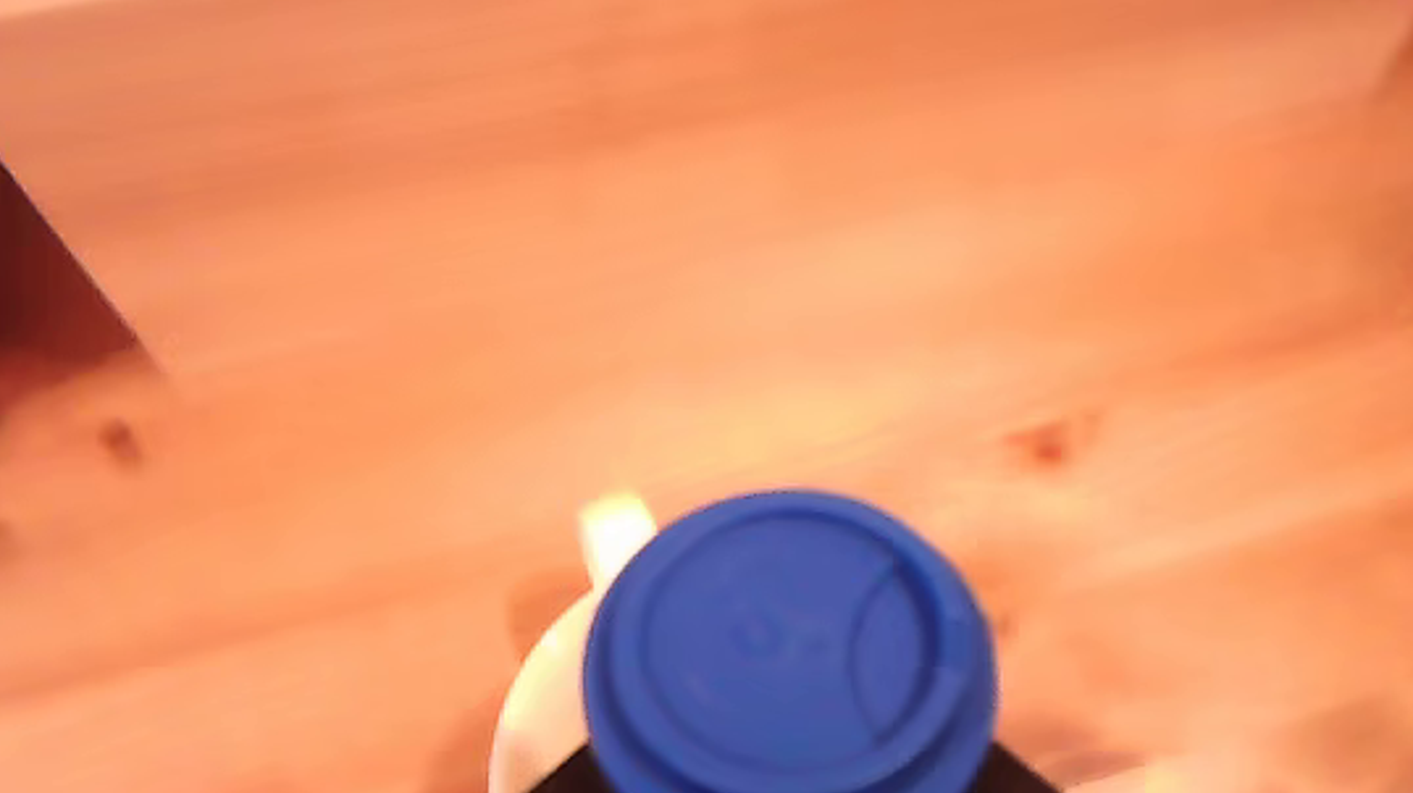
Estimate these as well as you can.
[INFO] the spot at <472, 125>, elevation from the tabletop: 0.065 m
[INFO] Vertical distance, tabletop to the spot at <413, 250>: 0.025 m
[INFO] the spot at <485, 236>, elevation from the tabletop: 0.024 m
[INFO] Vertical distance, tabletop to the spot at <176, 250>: 0.044 m
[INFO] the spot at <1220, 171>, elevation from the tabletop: 0.000 m
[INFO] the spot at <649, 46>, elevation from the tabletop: 0.079 m
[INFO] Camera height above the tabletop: 0.285 m
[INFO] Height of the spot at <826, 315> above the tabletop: 0.000 m
